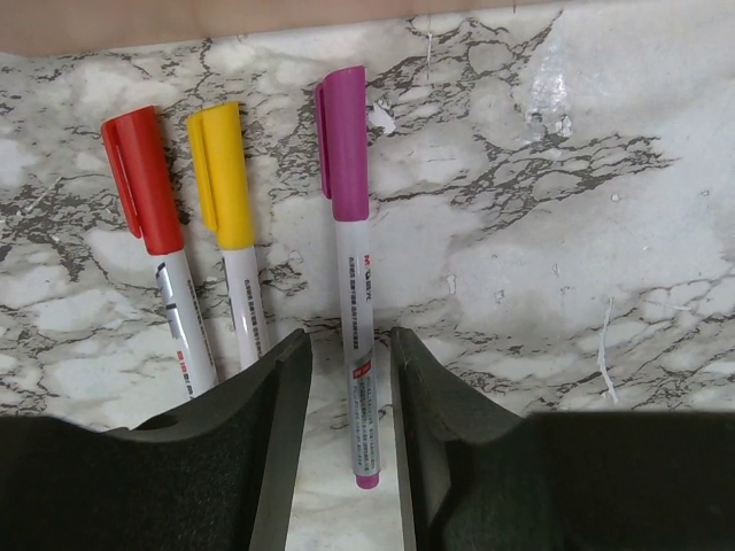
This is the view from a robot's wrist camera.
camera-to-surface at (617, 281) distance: 0.15m
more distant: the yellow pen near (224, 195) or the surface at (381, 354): The surface at (381, 354)
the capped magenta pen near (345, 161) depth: 0.13m
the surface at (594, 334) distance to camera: 0.16m
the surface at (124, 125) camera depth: 0.12m
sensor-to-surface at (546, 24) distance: 0.13m
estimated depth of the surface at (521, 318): 0.16m
